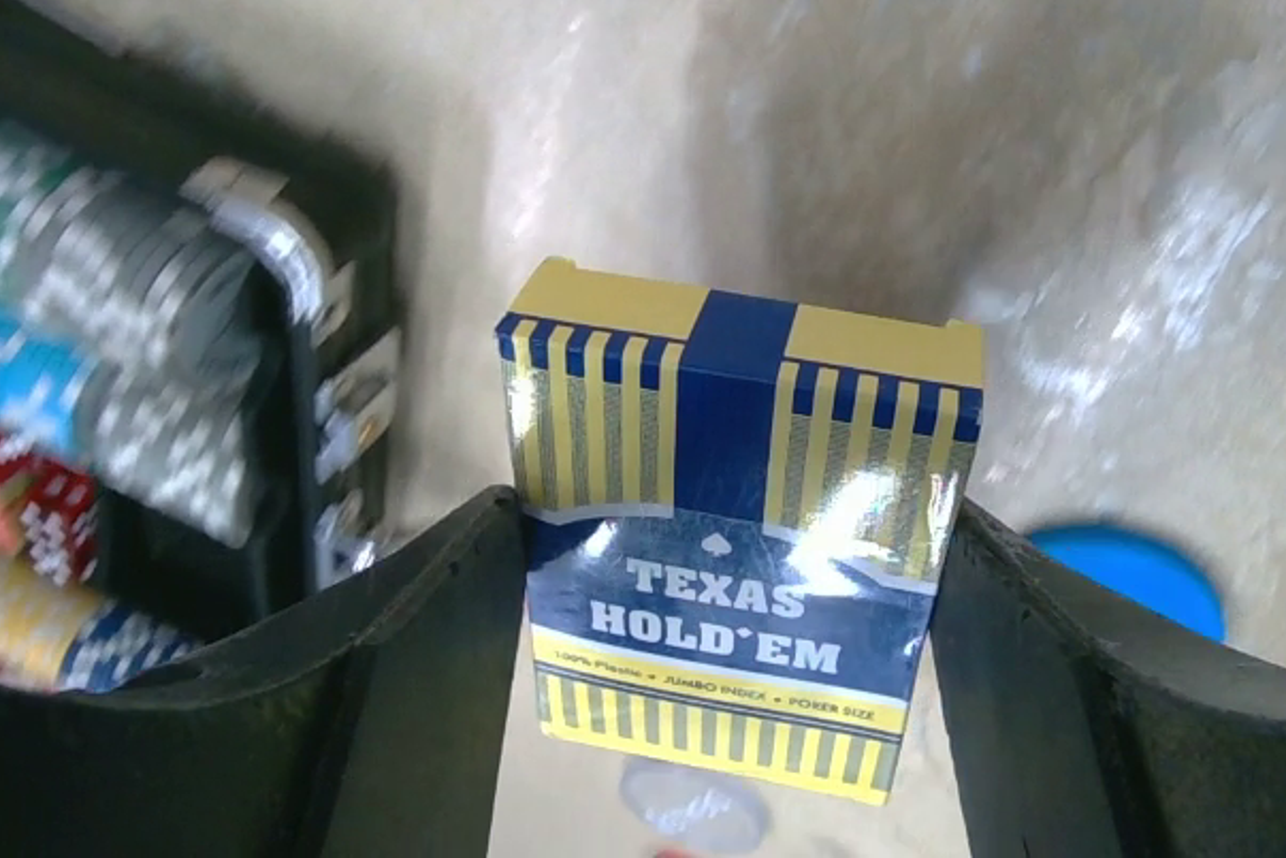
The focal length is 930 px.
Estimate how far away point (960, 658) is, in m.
0.125
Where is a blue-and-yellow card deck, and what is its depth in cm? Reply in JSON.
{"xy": [747, 430], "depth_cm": 12.2}
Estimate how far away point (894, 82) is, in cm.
14.7
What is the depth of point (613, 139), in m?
0.169
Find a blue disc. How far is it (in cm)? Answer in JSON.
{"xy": [1112, 553], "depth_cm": 18.4}
